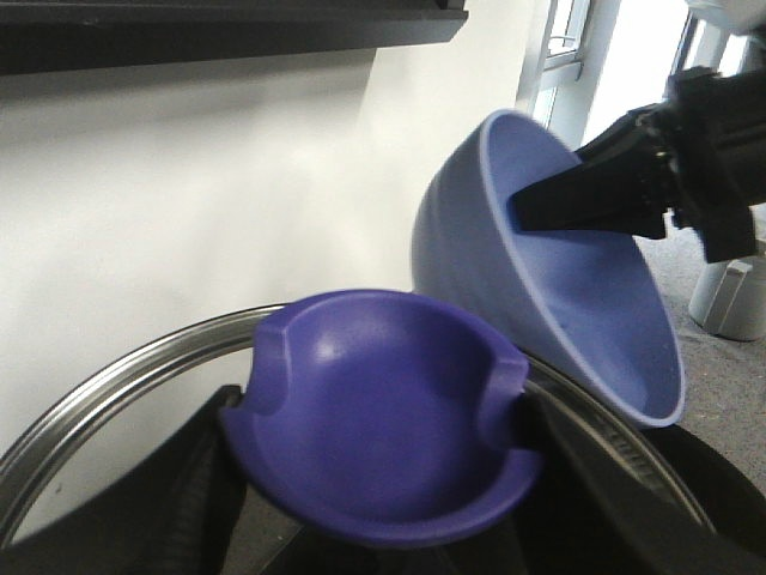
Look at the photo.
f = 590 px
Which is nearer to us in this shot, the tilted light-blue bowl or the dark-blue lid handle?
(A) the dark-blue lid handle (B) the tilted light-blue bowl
(A)
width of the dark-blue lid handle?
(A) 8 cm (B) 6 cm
(B)
